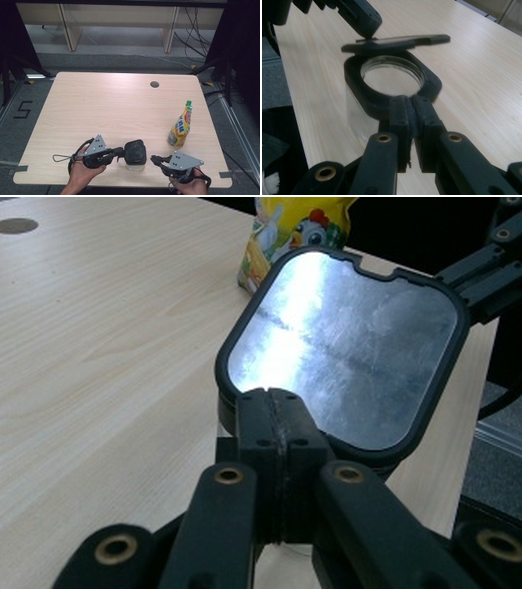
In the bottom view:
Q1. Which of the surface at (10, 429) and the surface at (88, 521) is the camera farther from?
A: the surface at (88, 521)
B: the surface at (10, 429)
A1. B

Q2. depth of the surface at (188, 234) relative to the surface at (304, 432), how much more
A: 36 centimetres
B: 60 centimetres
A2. A

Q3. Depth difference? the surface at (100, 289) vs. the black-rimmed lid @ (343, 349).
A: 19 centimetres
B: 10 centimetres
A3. A

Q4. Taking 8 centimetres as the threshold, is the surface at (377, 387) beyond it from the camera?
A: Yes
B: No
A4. A

